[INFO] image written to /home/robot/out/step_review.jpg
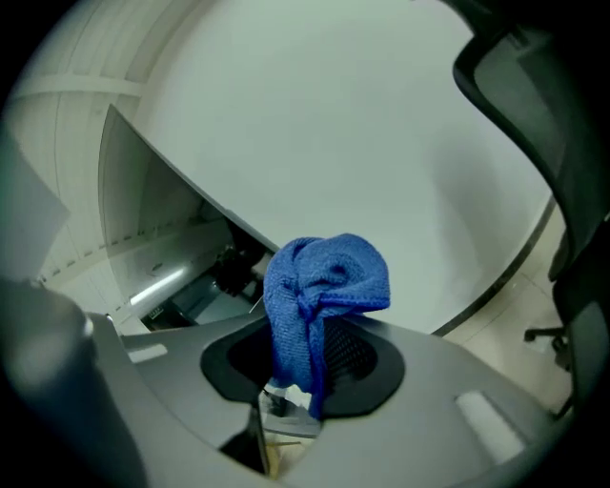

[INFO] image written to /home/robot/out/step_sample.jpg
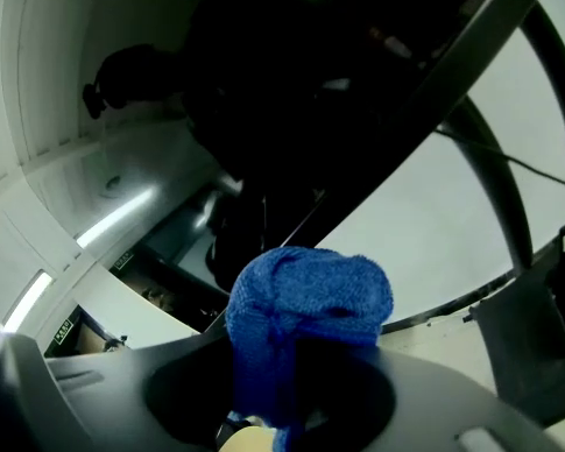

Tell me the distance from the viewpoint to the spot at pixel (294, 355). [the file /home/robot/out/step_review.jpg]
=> ~7.8 cm
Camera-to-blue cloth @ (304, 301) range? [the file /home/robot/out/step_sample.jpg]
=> ~8.0 cm
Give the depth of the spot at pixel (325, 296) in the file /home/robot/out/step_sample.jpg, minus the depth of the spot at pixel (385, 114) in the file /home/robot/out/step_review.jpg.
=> -26.0 cm
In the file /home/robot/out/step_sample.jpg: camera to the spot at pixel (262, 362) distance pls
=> ~7.2 cm
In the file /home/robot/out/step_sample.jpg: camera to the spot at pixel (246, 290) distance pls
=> ~8.5 cm
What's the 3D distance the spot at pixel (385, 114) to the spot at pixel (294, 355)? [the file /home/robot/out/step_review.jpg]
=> ~60.4 cm
